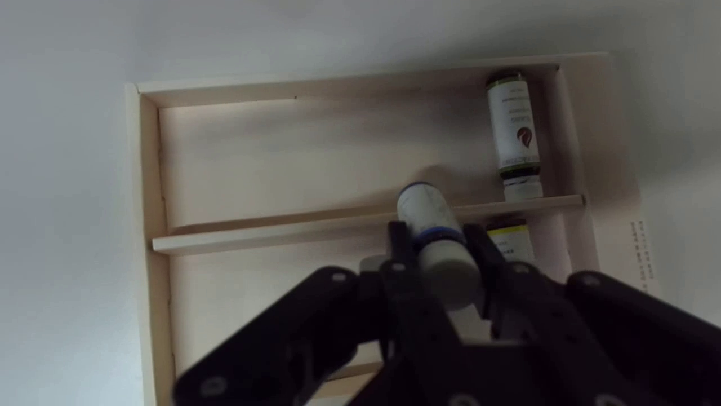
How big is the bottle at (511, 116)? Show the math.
Real span ≈ 7.7 cm
Edge pixels: (505, 72), (524, 199)
Apparent span = √((524 − 505)² + (199 − 72)²) = 128 px
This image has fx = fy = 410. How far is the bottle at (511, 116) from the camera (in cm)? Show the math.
Depth = focal length × real span ÷ apparent span = 410 × 7.7 ÷ 128 = 24.7 cm
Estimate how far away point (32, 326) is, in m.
0.221
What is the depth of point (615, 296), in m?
0.113
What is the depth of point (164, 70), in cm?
24.7
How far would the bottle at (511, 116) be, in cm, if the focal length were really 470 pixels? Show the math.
Depth = focal length × real span ÷ apparent span = 470 × 7.7 ÷ 128 = 28.3 cm
